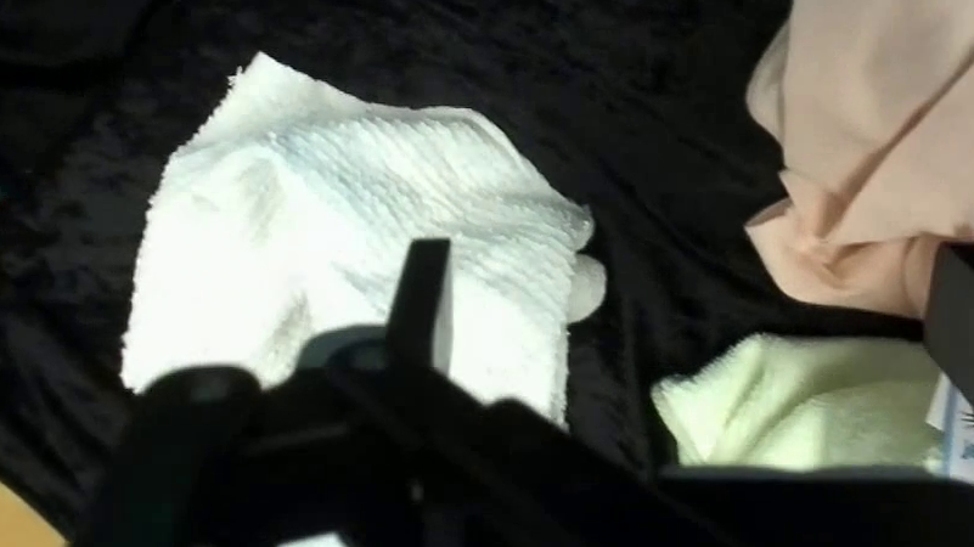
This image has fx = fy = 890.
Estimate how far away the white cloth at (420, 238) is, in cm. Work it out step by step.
Actual size ≈ 15.7 cm
Opposite edges: (149, 218), (578, 251)
Size in the image = √((578 − 149)² + (251 − 218)²) = 430 px
Depth = focal length × actual size / size in the image = 890 × 15.7 / 430 = 32.5 cm
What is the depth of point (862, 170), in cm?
28.4
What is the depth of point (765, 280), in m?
0.328
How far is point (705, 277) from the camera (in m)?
0.330
